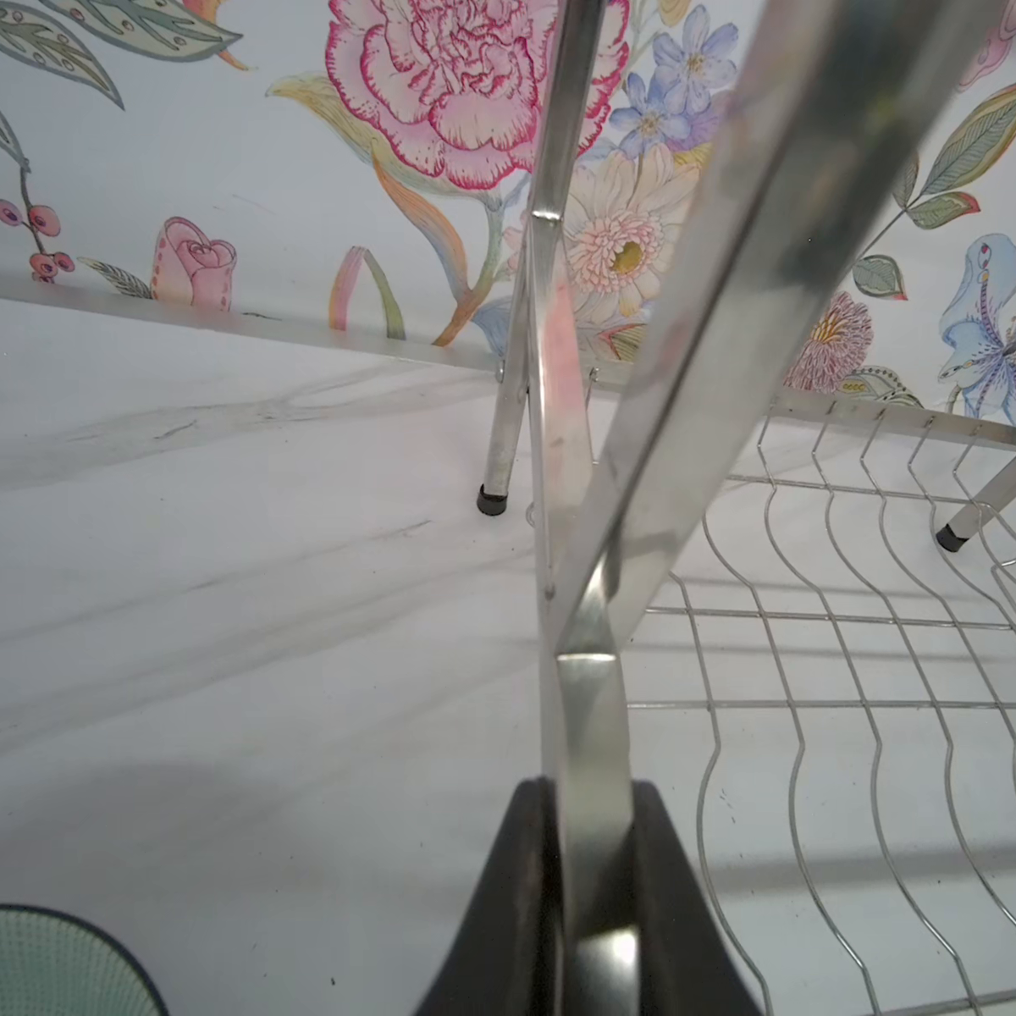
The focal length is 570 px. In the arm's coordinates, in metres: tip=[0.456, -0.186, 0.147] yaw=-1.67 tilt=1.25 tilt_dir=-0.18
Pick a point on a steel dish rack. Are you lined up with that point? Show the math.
Steel dish rack: at (771, 227)
Going straight down, the gripper lands at: (580, 823)
Offset right in the image ≈ -0.006 m, after correcting for the viewing angle (in raw pixels, the point is right of the landing spot)
Offset up in the image ≈ 0.014 m
Image right, in the arm's axes = (cos(yaw), sin(yaw)) = (cos(-1.67), sin(-1.67)) = (-0.099, -0.995)
Image up, in the arm's axes = (-sin(yaw), cos(yaw)) = (0.995, -0.099)
Move = offset right * image right + offset up * image up = -0.006 * (-0.099, -0.995) + 0.014 * (0.995, -0.099) = (0.015, 0.005) m
Goal = tip + move = (0.456, -0.186) + (0.015, 0.005) = (0.471, -0.181) m
Distance to move = sqrt(0.015^2 + 0.005^2) = 0.016 m
Lined up (within 0.02 m)? 0.016 < 0.02, so yes
